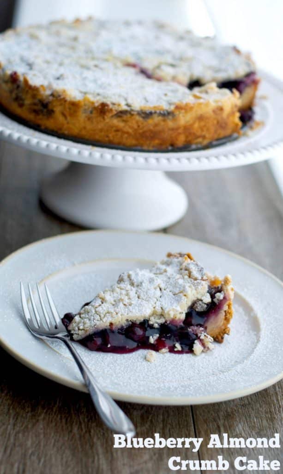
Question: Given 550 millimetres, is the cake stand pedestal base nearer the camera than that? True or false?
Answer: False.

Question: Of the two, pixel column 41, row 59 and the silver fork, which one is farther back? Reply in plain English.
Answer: I'd go with pixel column 41, row 59.

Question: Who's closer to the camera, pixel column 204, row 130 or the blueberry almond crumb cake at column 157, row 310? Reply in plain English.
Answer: Closer: the blueberry almond crumb cake at column 157, row 310

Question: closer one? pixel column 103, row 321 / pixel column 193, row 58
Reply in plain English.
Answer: Pixel column 103, row 321 is closer to the camera.

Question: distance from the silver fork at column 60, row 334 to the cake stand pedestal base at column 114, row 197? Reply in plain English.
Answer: It's about 273 millimetres.

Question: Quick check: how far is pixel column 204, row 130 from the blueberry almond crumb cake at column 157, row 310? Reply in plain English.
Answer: 228 millimetres

